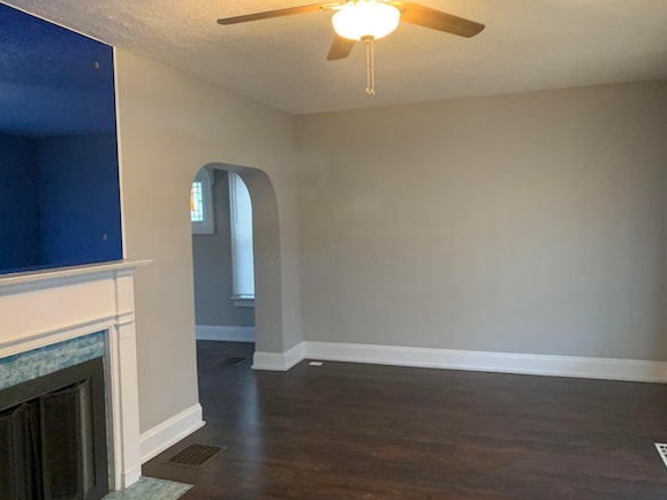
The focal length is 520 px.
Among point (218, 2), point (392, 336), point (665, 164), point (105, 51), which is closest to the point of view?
point (218, 2)

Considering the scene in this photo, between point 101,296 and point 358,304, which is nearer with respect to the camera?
point 101,296

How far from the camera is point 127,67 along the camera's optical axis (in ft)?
10.4

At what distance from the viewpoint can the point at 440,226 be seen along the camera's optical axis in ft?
16.4

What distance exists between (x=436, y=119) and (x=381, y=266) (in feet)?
4.93

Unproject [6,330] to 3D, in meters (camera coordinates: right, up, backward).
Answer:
(-1.44, -0.35, -2.32)

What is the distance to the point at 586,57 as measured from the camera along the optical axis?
3.59 meters

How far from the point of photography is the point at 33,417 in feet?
8.11

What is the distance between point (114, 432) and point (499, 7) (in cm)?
305

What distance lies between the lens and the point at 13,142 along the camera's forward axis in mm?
2527

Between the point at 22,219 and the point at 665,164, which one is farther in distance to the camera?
the point at 665,164

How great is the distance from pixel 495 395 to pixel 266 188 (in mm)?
2744

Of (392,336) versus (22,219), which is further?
(392,336)

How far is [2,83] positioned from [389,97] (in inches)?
122

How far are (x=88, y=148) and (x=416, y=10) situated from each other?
1.98 metres

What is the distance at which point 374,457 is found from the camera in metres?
3.23

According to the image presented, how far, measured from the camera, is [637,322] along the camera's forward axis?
4.46m

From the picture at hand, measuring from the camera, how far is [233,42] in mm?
3082

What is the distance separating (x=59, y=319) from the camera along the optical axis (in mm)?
2588

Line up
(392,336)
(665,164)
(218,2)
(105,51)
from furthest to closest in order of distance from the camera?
(392,336) → (665,164) → (105,51) → (218,2)

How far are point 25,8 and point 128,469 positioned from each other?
2.47 meters

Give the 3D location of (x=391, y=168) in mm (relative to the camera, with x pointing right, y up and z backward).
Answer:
(564, 792, -5125)

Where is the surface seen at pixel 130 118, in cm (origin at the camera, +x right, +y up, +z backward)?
(-122, 79, -317)
